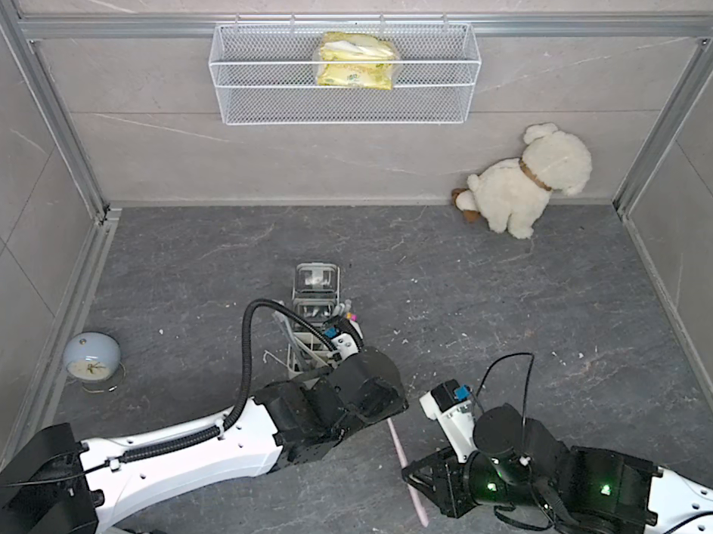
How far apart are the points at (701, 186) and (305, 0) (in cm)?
80.1
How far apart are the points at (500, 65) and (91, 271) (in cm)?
90.7
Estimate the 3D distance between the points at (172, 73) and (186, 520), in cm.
76.3
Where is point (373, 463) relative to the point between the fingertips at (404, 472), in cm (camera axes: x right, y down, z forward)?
-2.9, 4.4, 14.6
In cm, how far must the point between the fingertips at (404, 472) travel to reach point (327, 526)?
17.6
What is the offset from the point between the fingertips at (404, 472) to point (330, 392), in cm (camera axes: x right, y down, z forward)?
-9.6, -13.8, -12.7
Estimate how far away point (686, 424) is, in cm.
91.7
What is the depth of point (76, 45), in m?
0.98
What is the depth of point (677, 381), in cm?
96.9
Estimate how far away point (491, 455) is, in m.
0.56
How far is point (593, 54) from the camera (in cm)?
99.8
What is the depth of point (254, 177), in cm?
122.6
